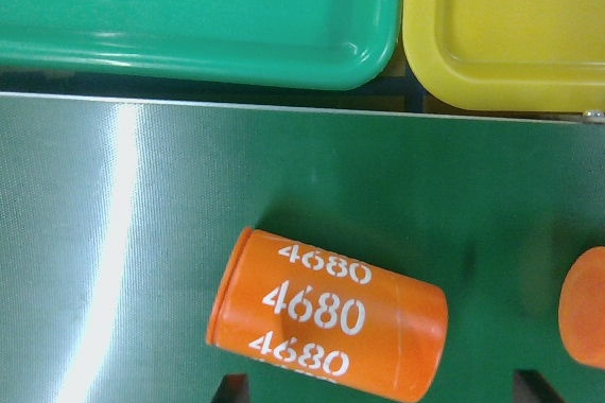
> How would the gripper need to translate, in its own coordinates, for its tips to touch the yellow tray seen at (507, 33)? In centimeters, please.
The yellow tray seen at (507, 33) is 7.2 cm right, 13.7 cm up and 10.6 cm forward.
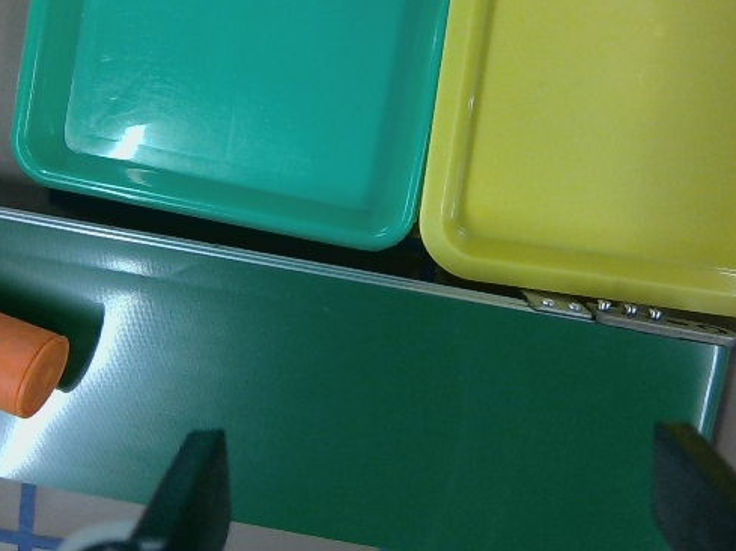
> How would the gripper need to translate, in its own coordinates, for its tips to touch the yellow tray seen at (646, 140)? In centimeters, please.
The yellow tray seen at (646, 140) is 15.1 cm right, 5.7 cm up and 28.6 cm forward.
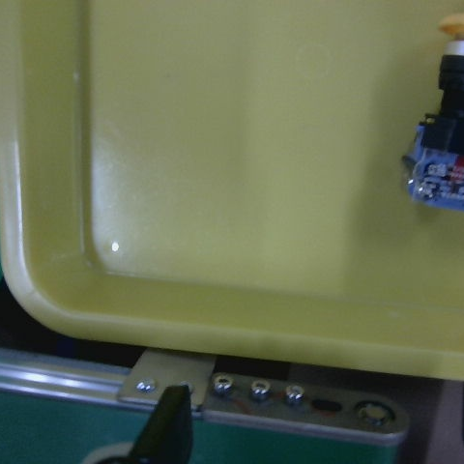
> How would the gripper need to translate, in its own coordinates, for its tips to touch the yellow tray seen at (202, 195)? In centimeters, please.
The yellow tray seen at (202, 195) is 5.7 cm left, 6.8 cm up and 7.7 cm forward.
